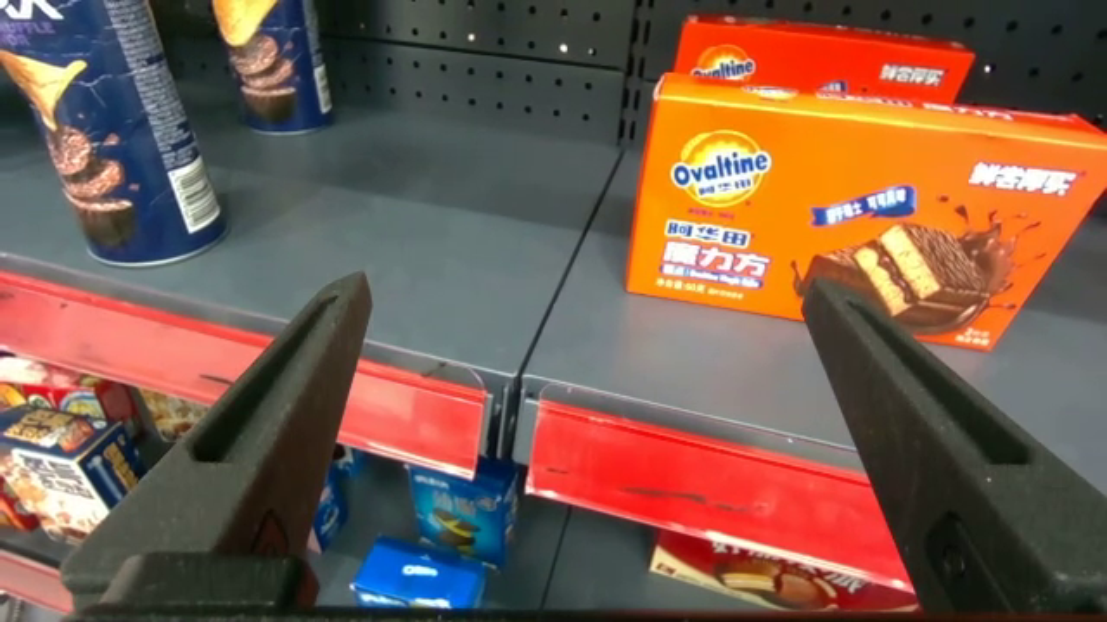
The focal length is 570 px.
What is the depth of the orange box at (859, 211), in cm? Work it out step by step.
Actual span ≈ 17.5 cm
Endpoints: (640, 184), (1068, 238)
Apparent span = √((1068 − 640)² + (238 − 184)²) = 431 px
Distance from the camera = focal length × actual span / apparent span = 570 × 17.5 / 431 = 23.1 cm
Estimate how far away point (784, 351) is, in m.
0.262
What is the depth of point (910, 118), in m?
0.219
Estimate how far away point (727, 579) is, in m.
0.580
